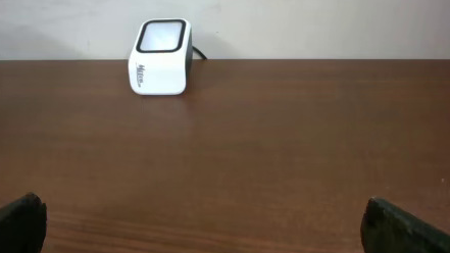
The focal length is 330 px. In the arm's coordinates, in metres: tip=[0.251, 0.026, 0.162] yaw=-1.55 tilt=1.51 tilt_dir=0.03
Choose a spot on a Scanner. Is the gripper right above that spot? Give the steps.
Scanner: pixel (161, 57)
Going straight down, the gripper lands: below the picture
Offset right in the picture ≈ -0.075 m
Offset up in the picture ≈ 0.401 m
Picture right, in the arm's axes = (cos(yaw), sin(yaw)) = (cos(-1.55), sin(-1.55)) = (0.021, -1.000)
Picture up, in the arm's axes = (-sin(yaw), cos(yaw)) = (1.000, 0.021)
Move = offset right × picture right + offset up × picture up = -0.075 × (0.021, -1.000) + 0.401 × (1.000, 0.021) = (0.399, 0.083) m
Target = tip + move = (0.251, 0.026) + (0.399, 0.083) = (0.650, 0.109) m
Distance to move = √(0.399² + 0.083²) = 0.408 m
Lined up (within 0.02 m)? 0.408 ≥ 0.02, so no
